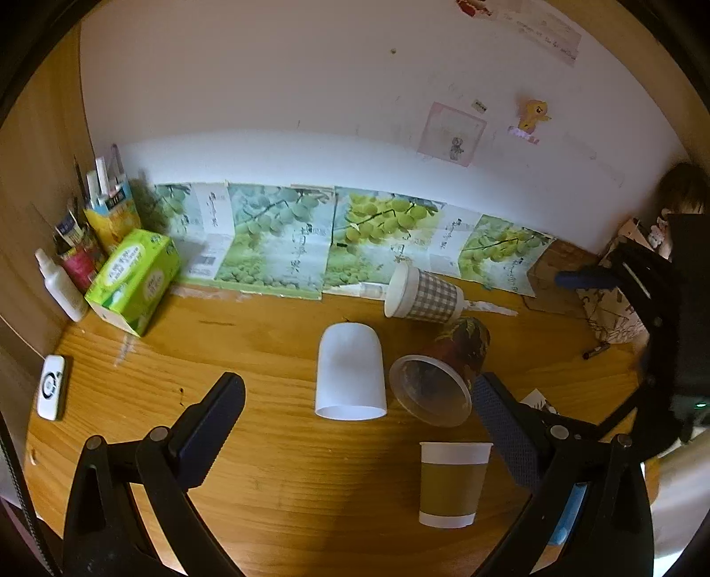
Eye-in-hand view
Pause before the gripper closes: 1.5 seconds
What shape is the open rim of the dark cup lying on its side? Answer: Round
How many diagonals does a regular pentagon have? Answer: A regular pentagon has five diagonals.
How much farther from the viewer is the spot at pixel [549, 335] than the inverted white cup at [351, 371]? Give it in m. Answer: 0.129 meters
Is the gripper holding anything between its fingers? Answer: No, the gripper is open and isn't holding anything.
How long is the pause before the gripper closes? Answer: The pause before the gripper closes is 1.5 seconds.
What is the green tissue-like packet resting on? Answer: The green packet is resting on the wooden table.
